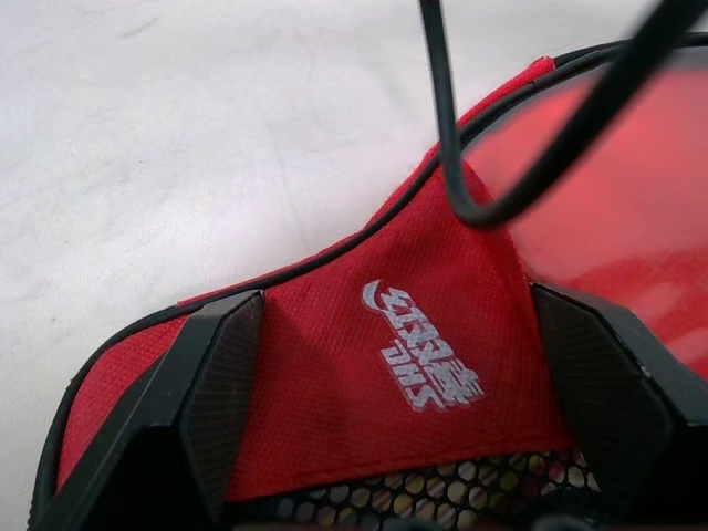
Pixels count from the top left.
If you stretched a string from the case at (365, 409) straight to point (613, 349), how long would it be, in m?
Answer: 0.046 m
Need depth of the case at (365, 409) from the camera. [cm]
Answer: 8.8 cm
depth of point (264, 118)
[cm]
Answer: 16.9 cm
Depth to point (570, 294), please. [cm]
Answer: 8.3 cm
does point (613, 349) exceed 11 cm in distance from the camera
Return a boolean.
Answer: False
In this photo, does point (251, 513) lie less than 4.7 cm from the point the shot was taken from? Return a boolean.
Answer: False
